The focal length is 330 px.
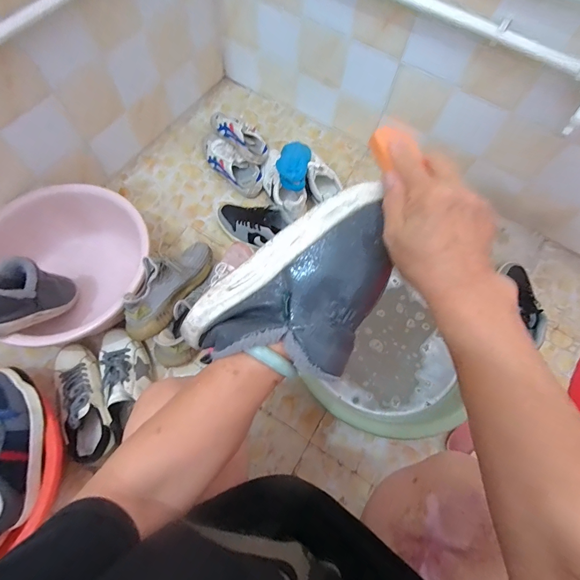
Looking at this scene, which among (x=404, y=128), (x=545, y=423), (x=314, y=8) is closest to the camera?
(x=545, y=423)

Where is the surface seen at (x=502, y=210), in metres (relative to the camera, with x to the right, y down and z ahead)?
(0.623, -0.233, 0.974)

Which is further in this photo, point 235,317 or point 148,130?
point 148,130

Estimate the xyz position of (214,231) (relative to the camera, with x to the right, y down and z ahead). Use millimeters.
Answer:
(-215, -168, 949)

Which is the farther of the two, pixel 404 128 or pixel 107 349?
pixel 404 128

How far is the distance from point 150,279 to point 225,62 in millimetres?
830

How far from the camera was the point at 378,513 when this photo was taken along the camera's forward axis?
36.9 centimetres

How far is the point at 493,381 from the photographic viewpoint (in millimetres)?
242

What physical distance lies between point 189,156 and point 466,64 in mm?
767

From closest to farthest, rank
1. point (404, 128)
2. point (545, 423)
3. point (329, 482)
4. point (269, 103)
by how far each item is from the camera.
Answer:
point (545, 423) → point (329, 482) → point (404, 128) → point (269, 103)

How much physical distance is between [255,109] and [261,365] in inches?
42.13

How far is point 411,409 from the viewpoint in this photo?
69.3 cm

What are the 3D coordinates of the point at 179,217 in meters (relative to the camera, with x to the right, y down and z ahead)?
(-0.317, -0.206, 0.952)

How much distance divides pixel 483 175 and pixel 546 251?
28.1cm

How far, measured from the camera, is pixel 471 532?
0.986ft

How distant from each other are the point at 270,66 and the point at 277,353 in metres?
1.080

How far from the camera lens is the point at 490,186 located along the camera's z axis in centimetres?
94.2

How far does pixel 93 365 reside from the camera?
0.740 metres

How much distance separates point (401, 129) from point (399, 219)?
798 millimetres

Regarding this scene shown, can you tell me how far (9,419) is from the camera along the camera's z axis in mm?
559

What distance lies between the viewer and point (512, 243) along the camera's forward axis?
0.953 m

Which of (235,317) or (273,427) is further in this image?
(273,427)

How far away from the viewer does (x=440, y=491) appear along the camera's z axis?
0.330 metres
